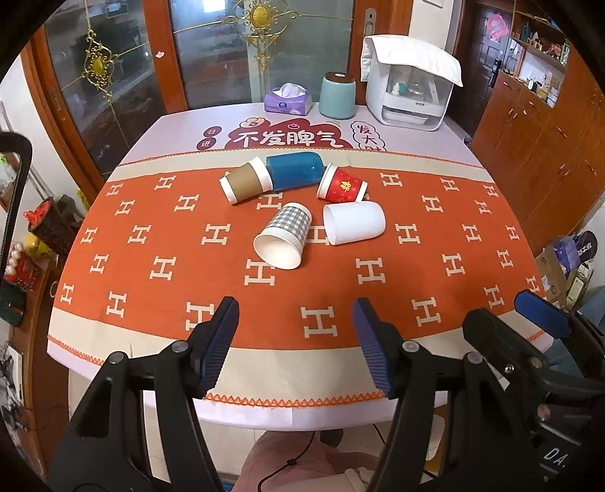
From the camera's viewpoint, the closer of point (x=171, y=78) and point (x=309, y=253) is point (x=309, y=253).
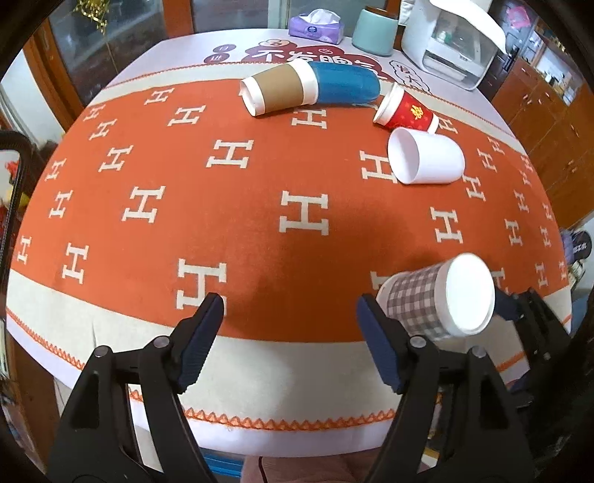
From the camera's viewpoint, the closer of point (x=237, y=373) and point (x=215, y=118) is point (x=237, y=373).
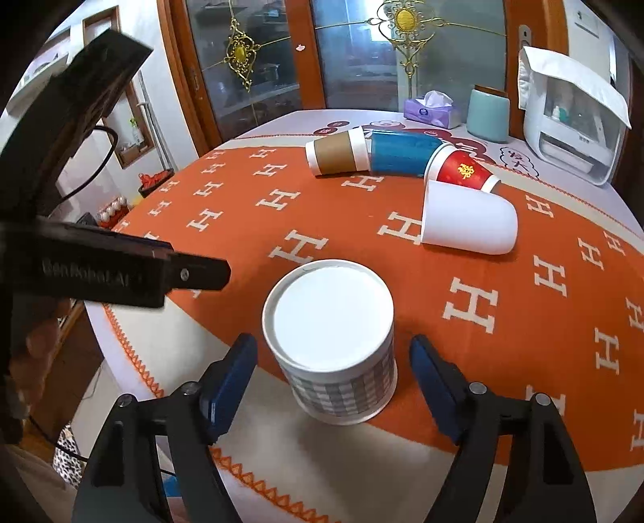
From the camera's viewpoint, the closer of point (x=457, y=132) and point (x=259, y=239) is point (x=259, y=239).
